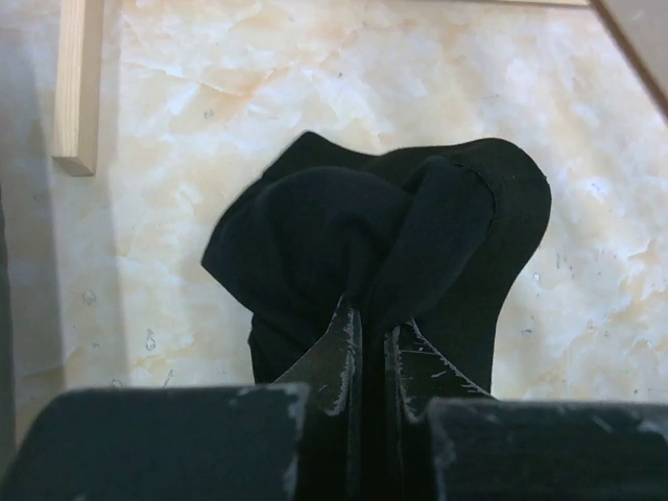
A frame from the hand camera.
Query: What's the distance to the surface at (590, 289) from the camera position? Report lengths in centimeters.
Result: roughly 27.0 centimetres
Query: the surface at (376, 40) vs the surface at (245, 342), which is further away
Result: the surface at (376, 40)
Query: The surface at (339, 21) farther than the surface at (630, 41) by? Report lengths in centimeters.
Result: roughly 16.1 centimetres
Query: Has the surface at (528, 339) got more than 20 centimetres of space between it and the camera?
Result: yes
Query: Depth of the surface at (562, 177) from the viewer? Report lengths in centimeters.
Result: roughly 29.0 centimetres
